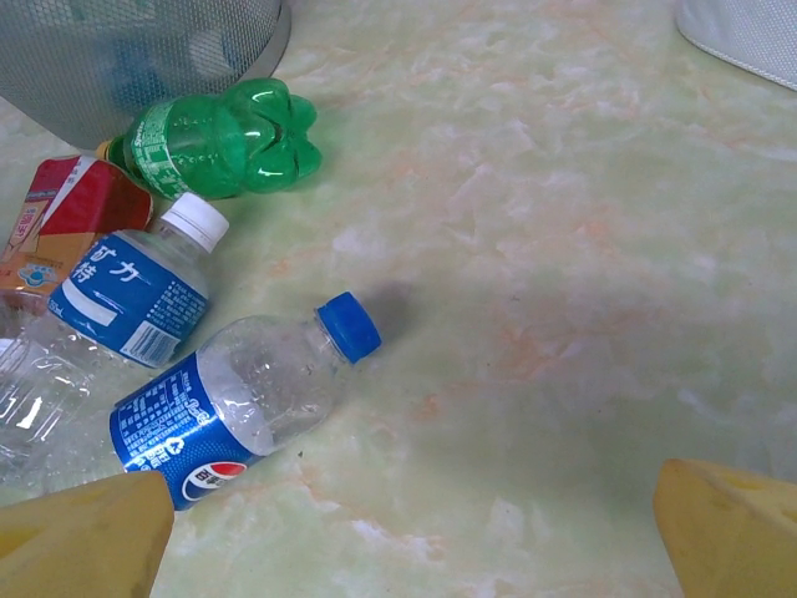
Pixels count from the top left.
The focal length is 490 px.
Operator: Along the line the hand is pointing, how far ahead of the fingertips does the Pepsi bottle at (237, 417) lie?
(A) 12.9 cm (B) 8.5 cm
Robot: B
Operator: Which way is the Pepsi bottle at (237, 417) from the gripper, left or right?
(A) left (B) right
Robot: A
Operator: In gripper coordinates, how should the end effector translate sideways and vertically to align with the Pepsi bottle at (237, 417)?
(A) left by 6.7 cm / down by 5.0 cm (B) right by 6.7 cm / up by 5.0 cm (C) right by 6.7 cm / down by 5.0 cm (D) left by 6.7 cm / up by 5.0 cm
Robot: A
